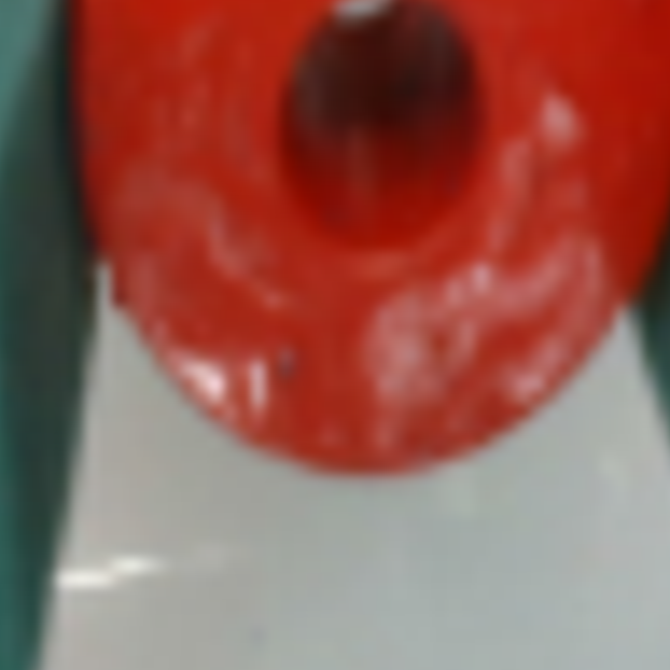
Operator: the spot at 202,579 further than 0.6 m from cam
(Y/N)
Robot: N
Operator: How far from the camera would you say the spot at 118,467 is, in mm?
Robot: The camera sees the spot at 118,467 at a depth of 284 mm.
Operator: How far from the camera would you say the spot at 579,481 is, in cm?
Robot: Measured from the camera, the spot at 579,481 is 30.4 cm away.
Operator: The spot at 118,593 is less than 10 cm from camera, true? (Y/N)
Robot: N
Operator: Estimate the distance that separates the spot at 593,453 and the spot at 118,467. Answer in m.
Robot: The segment joining the spot at 593,453 and the spot at 118,467 has a length of 0.134 m.
